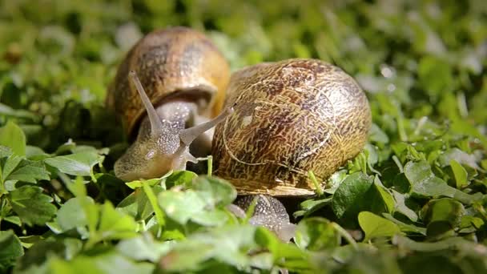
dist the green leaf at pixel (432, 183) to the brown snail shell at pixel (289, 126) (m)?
Roughly 0.028 m in a straight line.

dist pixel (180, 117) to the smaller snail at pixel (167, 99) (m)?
Roughly 0.008 m in a straight line.

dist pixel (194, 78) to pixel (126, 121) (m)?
Roughly 0.018 m in a straight line.

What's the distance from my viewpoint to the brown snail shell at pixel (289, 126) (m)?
0.152 m, roughly.

